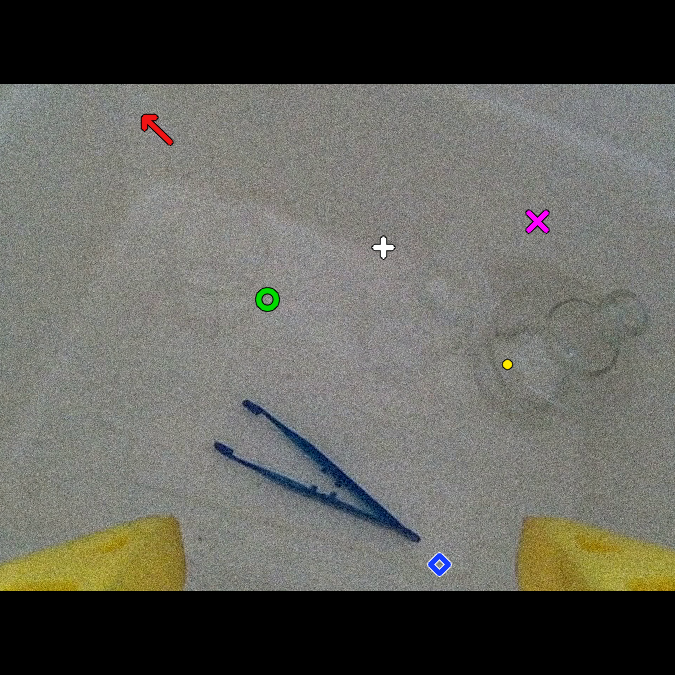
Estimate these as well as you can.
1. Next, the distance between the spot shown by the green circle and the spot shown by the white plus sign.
3.1 inches.
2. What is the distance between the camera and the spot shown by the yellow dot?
12.1 inches.
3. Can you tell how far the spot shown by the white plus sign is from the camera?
13.1 inches.
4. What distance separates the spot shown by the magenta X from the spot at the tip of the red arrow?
8.7 inches.
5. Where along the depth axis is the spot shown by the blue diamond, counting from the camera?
10.7 inches.
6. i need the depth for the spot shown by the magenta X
11.1 inches.
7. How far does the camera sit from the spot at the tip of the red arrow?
12.2 inches.
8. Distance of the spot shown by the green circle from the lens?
11.9 inches.
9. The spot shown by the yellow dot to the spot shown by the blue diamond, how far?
4.4 inches.
